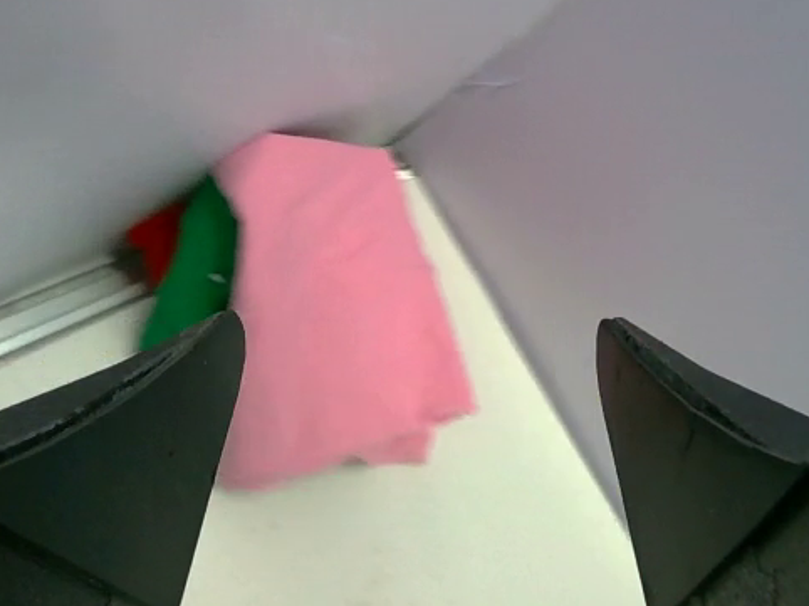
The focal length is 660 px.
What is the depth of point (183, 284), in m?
0.437
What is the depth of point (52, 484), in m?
0.077
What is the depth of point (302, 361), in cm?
43.6
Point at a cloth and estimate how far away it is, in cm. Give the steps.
Pixel: (353, 373)
Endpoints: (344, 144), (346, 460)
Size in pixels = √((346 − 344)² + (460 − 144)²) = 316 px
Physical size ≈ 22.7 cm
Depth = focal length × physical size ÷ size in pixels = 660 × 22.7 ÷ 316 = 47.4 cm
